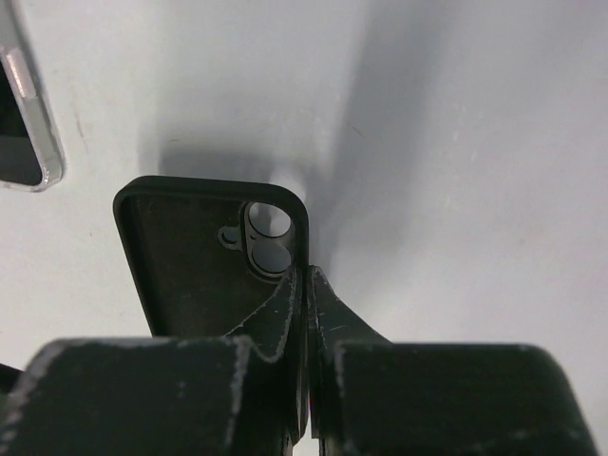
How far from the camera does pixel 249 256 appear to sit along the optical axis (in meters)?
0.165

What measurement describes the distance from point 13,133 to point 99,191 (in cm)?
4.0

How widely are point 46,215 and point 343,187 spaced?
6.36 inches

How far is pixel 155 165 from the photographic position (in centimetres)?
16.3

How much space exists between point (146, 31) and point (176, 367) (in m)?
0.139

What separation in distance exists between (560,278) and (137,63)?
0.604 ft

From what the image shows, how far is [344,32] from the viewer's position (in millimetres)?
118

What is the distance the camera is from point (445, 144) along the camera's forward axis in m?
0.129

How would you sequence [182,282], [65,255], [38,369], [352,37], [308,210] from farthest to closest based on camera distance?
[65,255]
[182,282]
[308,210]
[352,37]
[38,369]

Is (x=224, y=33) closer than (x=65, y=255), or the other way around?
(x=224, y=33)

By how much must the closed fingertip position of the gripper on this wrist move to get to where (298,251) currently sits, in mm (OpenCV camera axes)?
(-3, -9, 0)

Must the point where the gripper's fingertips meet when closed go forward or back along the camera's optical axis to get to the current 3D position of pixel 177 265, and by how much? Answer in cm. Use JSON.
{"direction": "forward", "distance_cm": 2.4}

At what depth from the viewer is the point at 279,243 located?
0.526ft

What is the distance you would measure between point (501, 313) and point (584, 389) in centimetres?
6.0

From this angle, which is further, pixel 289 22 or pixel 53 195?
pixel 53 195

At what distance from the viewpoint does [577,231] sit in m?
0.133

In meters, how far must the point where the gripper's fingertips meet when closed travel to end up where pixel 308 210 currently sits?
0.026

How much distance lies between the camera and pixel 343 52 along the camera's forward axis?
0.398ft

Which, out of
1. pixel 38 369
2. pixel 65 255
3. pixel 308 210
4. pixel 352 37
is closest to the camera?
pixel 38 369

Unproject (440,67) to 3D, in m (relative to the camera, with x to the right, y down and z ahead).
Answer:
(0.042, -0.052, 0.117)

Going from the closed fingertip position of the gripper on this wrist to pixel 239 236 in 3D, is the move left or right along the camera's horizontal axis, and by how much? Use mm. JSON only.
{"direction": "left", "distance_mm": 28}

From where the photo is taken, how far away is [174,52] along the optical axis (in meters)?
0.135

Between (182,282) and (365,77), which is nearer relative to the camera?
(365,77)

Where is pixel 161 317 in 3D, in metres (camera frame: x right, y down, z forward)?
(-0.078, 0.046, 0.195)

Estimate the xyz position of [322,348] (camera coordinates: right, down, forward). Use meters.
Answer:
(0.003, 0.023, 0.071)

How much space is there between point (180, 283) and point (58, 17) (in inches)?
4.65

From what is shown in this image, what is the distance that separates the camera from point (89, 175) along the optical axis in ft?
0.571
